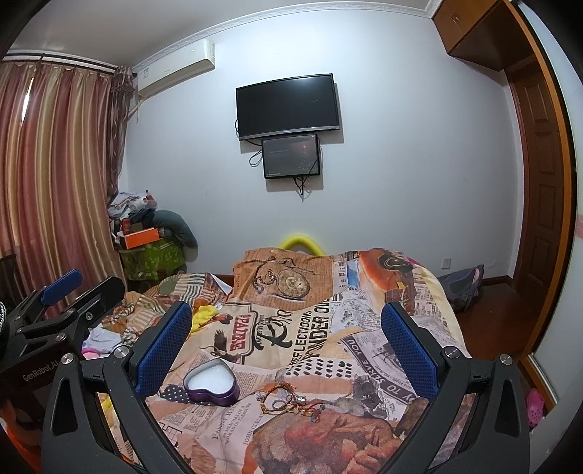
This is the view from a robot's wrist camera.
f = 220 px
From where this photo was taken, how far away is the bed @ (x=364, y=321)? (Unit: cm) Just the number.
Answer: 50.4
Please tell me the depth of the surface at (x=365, y=222) as seen from the camera. (Unit: cm) Just the number.
Answer: 155.2
Which one is closer up, the surface at (x=169, y=93) or the purple heart-shaped tin @ (x=211, y=386)?
Answer: purple heart-shaped tin @ (x=211, y=386)
How far are the purple heart-shaped tin @ (x=211, y=386) and the bed @ (x=364, y=321) from each other? (Unit: cm) Just the number.
Answer: 37.7
Tell me the distance from the camera to the surface at (x=218, y=74). (Unit: cm) Just the number.
Answer: 144.3
